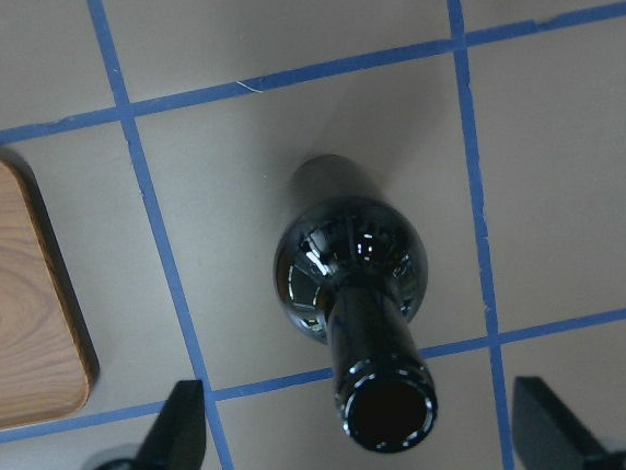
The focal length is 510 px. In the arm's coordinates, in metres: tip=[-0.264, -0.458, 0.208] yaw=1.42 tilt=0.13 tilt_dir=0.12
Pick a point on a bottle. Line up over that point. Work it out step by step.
Bottle: at (350, 262)
Spot straight below the gripper: (355, 391)
Error right in the image ≈ 0.004 m
Error up in the image ≈ 0.022 m
Image right, in the arm's axes = (cos(yaw), sin(yaw)) = (cos(1.42), sin(1.42)) = (0.150, 0.989)
Image up, in the arm's axes = (-sin(yaw), cos(yaw)) = (-0.989, 0.150)
Move = error right × image right + error up × image up = 0.004 × (0.150, 0.989) + 0.022 × (-0.989, 0.150) = (-0.021, 0.007) m
Goal = tip + move = (-0.264, -0.458) + (-0.021, 0.007) = (-0.285, -0.451) m
Distance to move = √((-0.021)² + 0.007²) = 0.022 m
Already lined up (within 0.02 m)? 0.022 ≥ 0.02, so no
